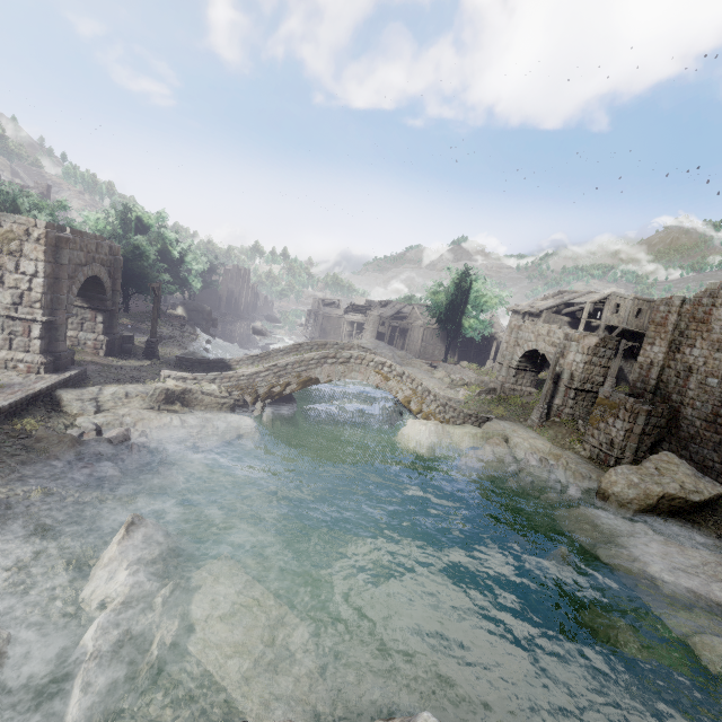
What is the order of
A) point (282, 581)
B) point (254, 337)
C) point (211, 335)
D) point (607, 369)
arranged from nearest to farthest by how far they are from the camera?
1. point (282, 581)
2. point (607, 369)
3. point (211, 335)
4. point (254, 337)

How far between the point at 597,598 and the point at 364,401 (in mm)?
20479

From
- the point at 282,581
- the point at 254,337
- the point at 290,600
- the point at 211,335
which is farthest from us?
the point at 254,337

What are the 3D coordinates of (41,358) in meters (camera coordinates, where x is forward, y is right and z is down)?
(14.72, -13.04, -0.11)

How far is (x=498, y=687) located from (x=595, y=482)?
1254 centimetres

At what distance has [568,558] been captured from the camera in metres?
11.7

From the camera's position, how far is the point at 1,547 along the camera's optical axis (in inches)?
300

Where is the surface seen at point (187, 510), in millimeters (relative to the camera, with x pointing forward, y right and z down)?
(11547, -5539, 4781)

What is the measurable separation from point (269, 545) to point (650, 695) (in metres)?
10.0

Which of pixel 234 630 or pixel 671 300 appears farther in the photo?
pixel 671 300

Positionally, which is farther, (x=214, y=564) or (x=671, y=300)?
(x=671, y=300)

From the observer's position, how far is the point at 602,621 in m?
9.74

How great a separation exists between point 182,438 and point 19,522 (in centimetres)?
655

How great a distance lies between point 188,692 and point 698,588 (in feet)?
44.2

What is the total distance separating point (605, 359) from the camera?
2420 cm

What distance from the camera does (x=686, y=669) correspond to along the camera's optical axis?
349 inches

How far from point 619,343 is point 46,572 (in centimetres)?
4314

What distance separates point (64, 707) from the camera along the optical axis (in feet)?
18.4

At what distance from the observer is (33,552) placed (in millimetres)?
7859

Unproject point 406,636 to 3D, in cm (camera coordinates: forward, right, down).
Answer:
(894, 113, 683)

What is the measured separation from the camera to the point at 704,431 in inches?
680

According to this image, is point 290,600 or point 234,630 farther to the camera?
point 290,600

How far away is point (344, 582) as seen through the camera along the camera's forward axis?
405 inches
